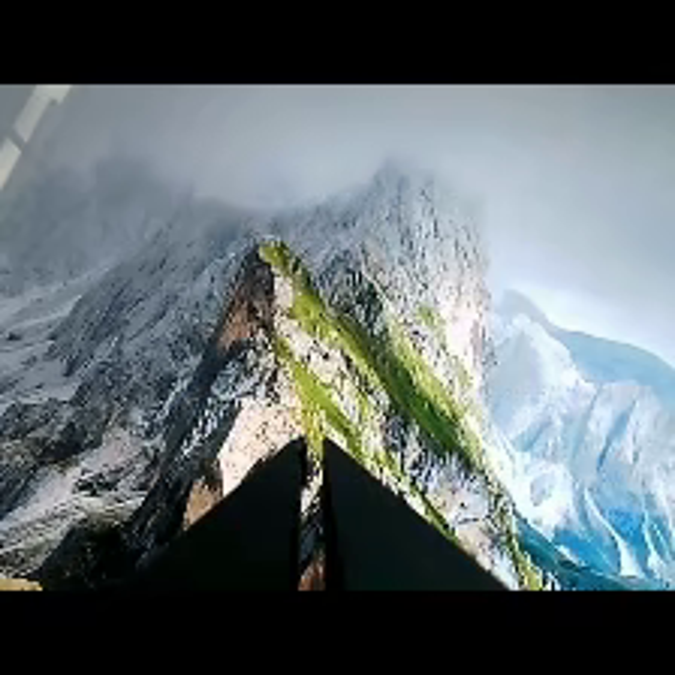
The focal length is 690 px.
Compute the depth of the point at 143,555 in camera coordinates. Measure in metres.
0.599 metres
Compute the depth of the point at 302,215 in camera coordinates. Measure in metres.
0.697 metres
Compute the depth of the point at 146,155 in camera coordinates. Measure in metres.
0.765 metres
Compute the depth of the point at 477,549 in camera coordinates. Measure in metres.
0.556 metres
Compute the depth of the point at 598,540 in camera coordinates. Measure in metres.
0.534 metres
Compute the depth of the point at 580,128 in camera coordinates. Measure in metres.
0.664 metres
